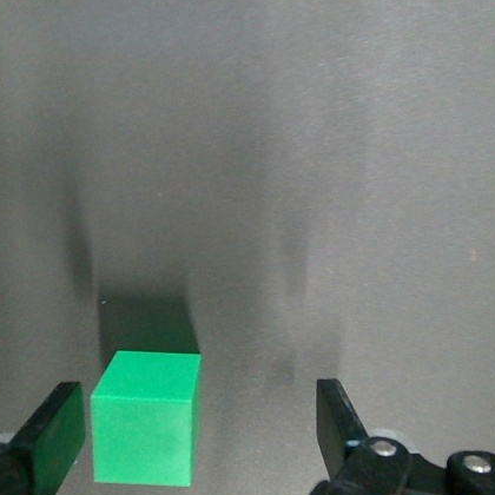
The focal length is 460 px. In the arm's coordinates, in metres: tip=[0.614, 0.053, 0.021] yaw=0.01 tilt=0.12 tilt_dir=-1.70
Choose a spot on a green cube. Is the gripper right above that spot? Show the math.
Green cube: at (144, 402)
Spot straight below the gripper: (201, 415)
Offset right in the picture ≈ -0.017 m
Offset up in the picture ≈ 0.014 m
Picture right, in the arm's axes = (cos(yaw), sin(yaw)) = (cos(0.01), sin(0.01)) = (1.000, 0.010)
Picture up, in the arm's axes = (-sin(yaw), cos(yaw)) = (-0.010, 1.000)
Move = offset right × picture right + offset up × picture up = -0.017 × (1.000, 0.010) + 0.014 × (-0.010, 1.000) = (-0.017, 0.014) m
Target = tip + move = (0.614, 0.053) + (-0.017, 0.014) = (0.597, 0.067) m
Length of the move = √((-0.017)² + 0.014²) = 0.022 m
Lined up (within 0.02 m)? 0.022 ≥ 0.02, so no
